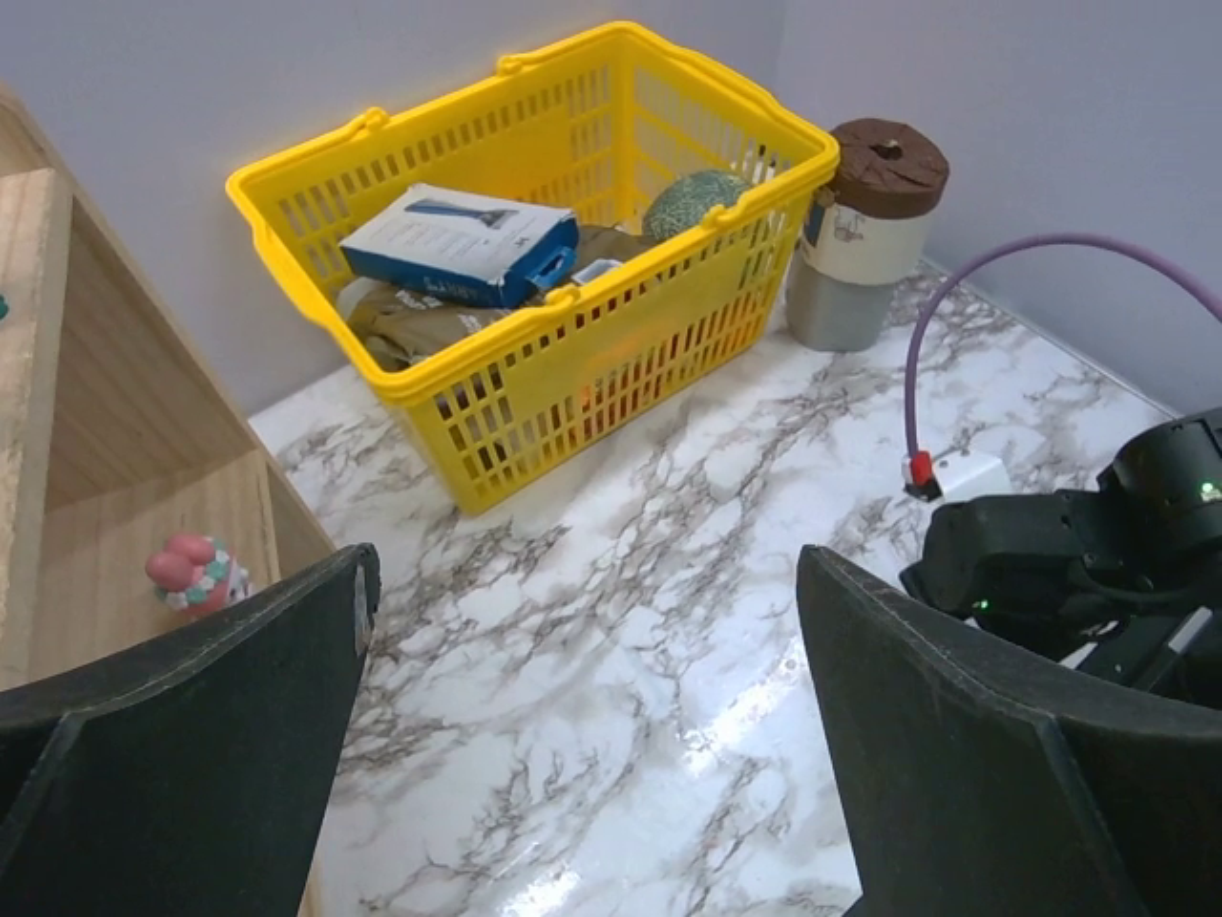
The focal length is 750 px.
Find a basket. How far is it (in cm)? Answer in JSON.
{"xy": [587, 123], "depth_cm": 82.3}
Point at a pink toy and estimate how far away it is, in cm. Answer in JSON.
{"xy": [201, 581], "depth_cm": 39.1}
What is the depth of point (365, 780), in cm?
58.5
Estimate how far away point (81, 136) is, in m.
0.57
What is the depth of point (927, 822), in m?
0.09
